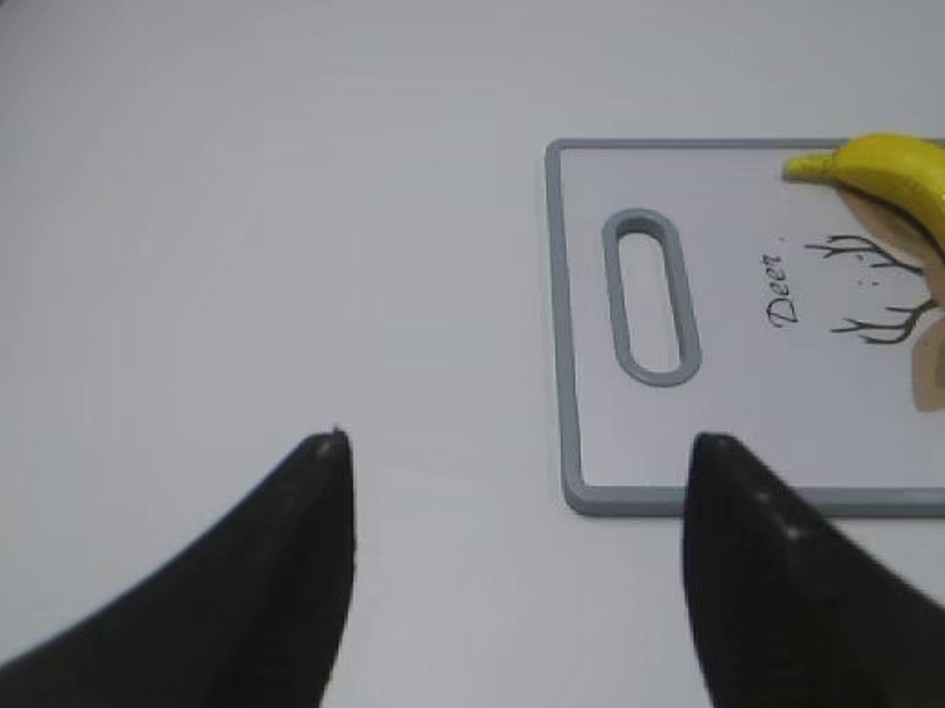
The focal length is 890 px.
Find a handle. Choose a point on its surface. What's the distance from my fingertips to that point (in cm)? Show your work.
Where the fingertips would meet: pixel (518, 506), depth ~ 12.0 cm
Handle: pixel (649, 222), depth ~ 47.3 cm
Ahead = object depth - fingertip depth = 47.3 - 12.0 = 35.3 cm
Right of the fingertips ~ 7.6 cm
Down from the fingertips ~ -5.5 cm
Total distance = sqrt(ahead**2 + right**2 + down**2) = sqrt(35.3**2 + 7.6**2 + (-5.5)**2) = 36.5 cm
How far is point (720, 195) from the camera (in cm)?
48.6
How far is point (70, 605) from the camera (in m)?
0.35
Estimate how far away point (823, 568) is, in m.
0.08
